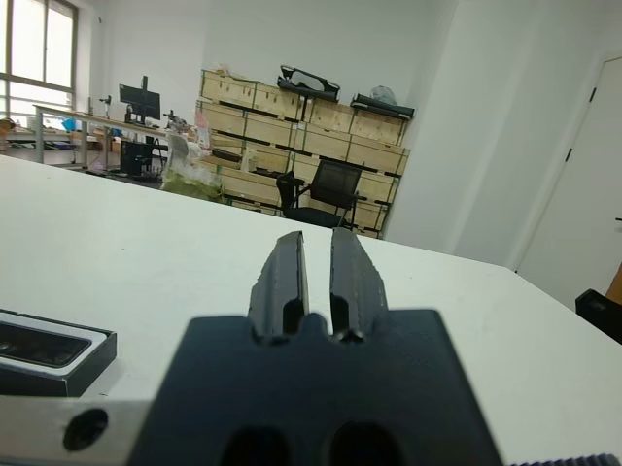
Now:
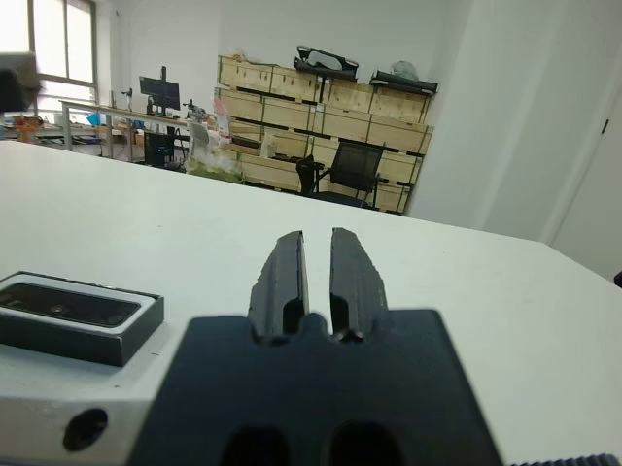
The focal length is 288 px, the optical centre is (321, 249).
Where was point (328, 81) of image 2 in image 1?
[310, 100]
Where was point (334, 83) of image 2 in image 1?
[316, 103]
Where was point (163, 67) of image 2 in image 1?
[145, 77]
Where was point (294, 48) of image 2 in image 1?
[278, 67]
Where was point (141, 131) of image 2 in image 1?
[118, 139]
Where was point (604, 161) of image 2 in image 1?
[567, 188]
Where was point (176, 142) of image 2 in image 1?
[154, 151]
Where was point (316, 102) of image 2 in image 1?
[298, 120]
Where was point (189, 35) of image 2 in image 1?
[172, 47]
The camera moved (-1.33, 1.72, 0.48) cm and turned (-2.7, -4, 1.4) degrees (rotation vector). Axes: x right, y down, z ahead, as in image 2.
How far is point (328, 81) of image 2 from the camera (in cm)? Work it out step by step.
Same point in image 1: (310, 100)
Lens distortion: small
Without the rotation = (310, 100) rotated by (2.7, 4, -1.4) degrees = (326, 83)
Parallax in x = 326 − 328 = -2 px, too small to triangulate
Depth ≈ 271.0 cm
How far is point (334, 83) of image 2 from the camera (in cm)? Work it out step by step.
Same point in image 1: (316, 103)
Lens distortion: small
Without the rotation = (316, 103) rotated by (2.7, 4, -1.4) degrees = (332, 85)
Parallax in x = 332 − 334 = -2 px, too small to triangulate
Depth ≈ 270.9 cm
